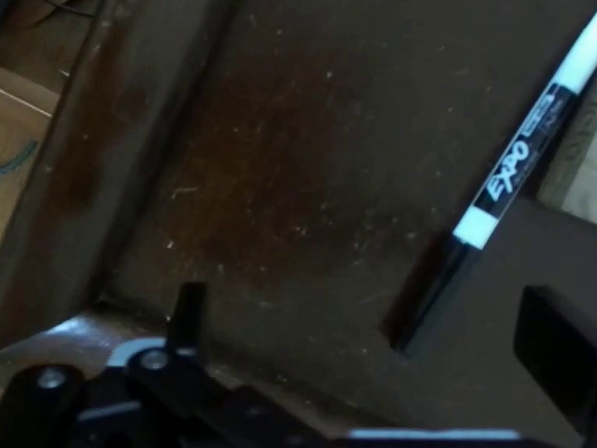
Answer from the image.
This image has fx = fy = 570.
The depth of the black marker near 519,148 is 20.5cm.
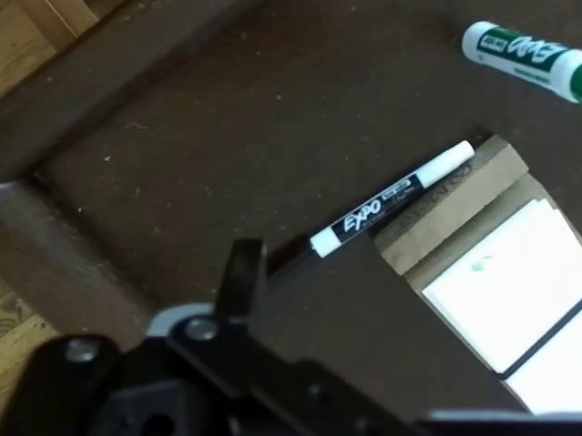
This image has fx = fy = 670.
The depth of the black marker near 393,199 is 32.0cm.
